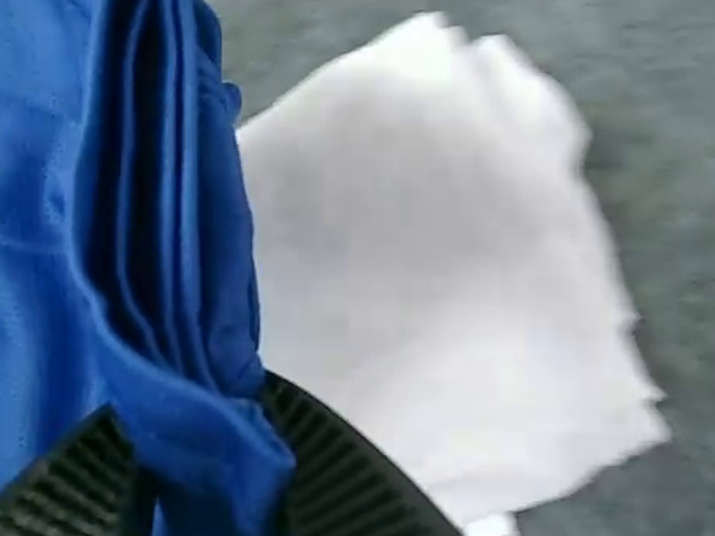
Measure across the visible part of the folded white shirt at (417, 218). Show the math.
Actual span: about 14.8 cm
Endpoints: (367, 43), (502, 510)
Span in pixels = sqrt((502 - 367)^2 + (510 - 43)^2) = 486 px
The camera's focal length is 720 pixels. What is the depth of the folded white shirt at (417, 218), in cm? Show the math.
Distance from the camera = focal length * actual span / span in pixels = 720 * 14.8 / 486 = 21.9 cm
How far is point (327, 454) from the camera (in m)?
0.11
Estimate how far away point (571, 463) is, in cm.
20.6
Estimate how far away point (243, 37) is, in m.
0.28
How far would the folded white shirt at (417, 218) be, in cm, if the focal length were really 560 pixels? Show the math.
Distance from the camera = focal length * actual span / span in pixels = 560 * 14.8 / 486 = 17.1 cm
